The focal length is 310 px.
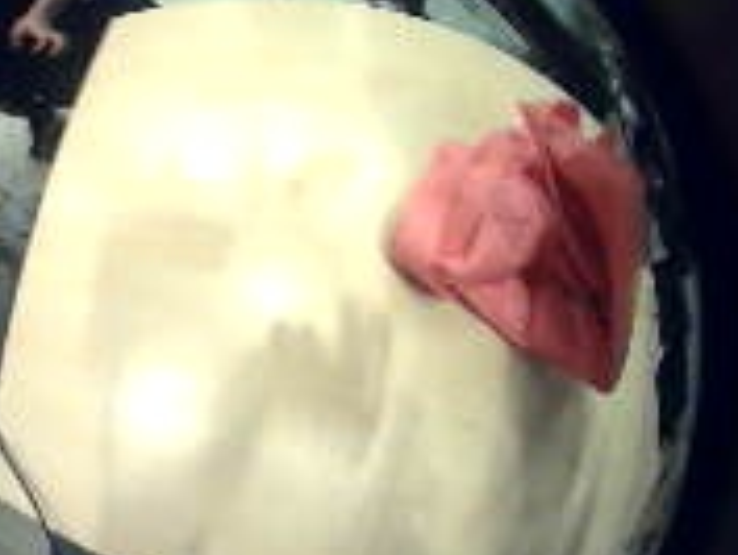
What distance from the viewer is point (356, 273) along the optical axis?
305mm

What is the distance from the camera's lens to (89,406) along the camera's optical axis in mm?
194

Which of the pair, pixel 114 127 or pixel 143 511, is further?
pixel 114 127

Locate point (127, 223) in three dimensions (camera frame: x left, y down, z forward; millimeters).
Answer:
(228, -67, 254)

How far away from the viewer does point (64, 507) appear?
0.154m

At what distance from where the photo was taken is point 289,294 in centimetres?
28.2

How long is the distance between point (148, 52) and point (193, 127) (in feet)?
0.596

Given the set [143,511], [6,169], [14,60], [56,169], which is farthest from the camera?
[6,169]

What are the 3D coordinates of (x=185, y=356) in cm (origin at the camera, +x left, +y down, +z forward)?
(15.2, 6.9, 23.9)

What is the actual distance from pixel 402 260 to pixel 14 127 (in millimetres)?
2130

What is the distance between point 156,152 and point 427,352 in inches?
13.30

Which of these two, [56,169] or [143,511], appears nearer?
[143,511]

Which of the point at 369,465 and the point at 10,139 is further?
the point at 10,139

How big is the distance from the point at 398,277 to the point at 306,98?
215 millimetres

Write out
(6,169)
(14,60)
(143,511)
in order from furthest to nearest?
(6,169), (14,60), (143,511)

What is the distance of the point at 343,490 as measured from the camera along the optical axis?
256mm

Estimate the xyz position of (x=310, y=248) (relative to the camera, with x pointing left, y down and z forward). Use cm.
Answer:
(5.1, -2.6, 29.9)

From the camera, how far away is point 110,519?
0.565 feet

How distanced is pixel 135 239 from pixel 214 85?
0.218m

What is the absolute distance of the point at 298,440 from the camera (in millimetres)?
253

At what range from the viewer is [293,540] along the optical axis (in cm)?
23.1

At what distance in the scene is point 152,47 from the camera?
33.4cm

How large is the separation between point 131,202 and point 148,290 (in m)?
0.104
